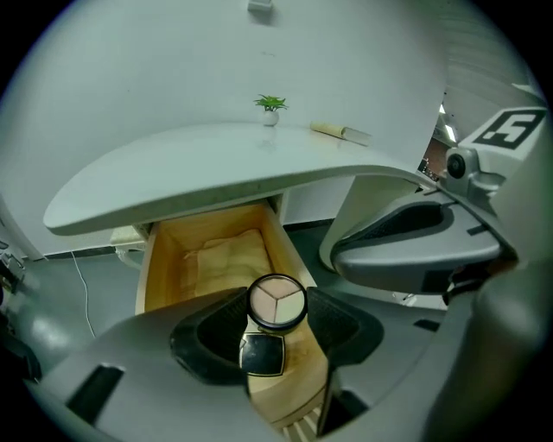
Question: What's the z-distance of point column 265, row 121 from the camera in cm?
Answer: 33.2 cm

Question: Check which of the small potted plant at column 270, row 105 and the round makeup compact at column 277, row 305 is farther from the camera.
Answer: The small potted plant

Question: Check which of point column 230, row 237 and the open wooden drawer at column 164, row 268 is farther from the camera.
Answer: Point column 230, row 237

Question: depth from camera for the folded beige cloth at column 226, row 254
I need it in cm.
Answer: 26.1 cm

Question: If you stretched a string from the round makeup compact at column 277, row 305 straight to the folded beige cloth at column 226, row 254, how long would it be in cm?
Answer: 20.1 cm

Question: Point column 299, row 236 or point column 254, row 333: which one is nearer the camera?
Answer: Point column 254, row 333

